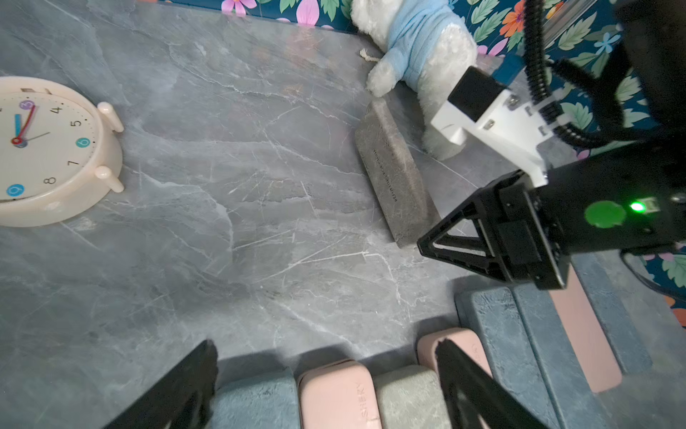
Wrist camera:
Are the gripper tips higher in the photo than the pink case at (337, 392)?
yes

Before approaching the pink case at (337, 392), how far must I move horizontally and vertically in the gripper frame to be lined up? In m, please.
0.004 to the right; 0.131 down

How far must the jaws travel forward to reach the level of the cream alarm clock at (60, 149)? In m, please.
0.152

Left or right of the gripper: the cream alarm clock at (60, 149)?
left

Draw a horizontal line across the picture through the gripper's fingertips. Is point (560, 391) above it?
no

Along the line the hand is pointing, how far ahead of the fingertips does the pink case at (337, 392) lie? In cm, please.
5.7

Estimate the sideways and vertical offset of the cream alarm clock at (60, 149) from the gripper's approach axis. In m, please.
0.240 to the left; 0.041 up

